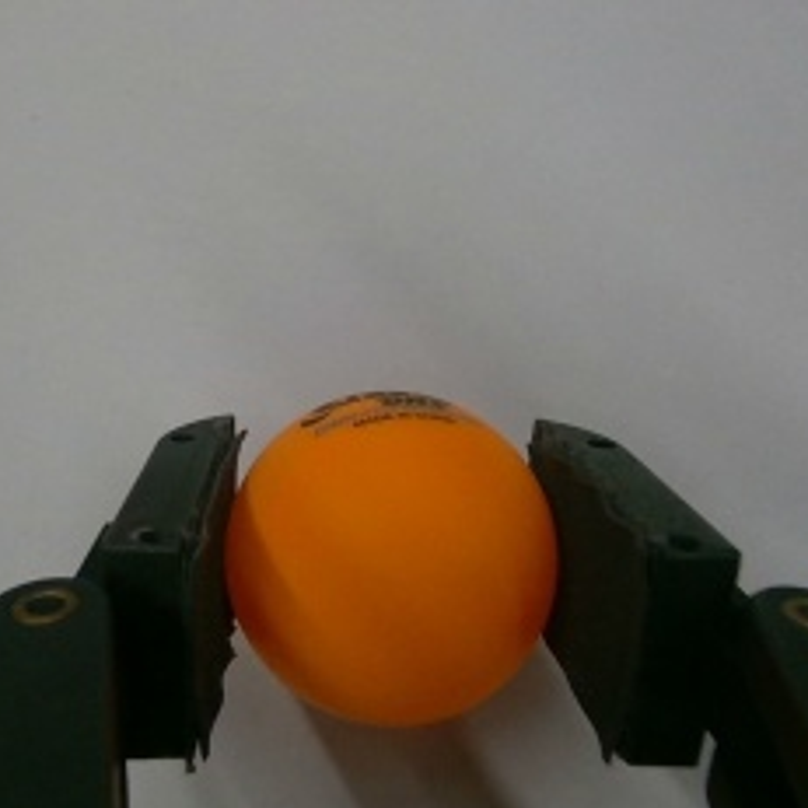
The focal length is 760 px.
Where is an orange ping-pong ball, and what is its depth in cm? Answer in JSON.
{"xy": [390, 564], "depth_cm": 7.2}
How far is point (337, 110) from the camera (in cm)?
16.5
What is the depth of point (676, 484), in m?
0.12
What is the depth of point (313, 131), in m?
0.16
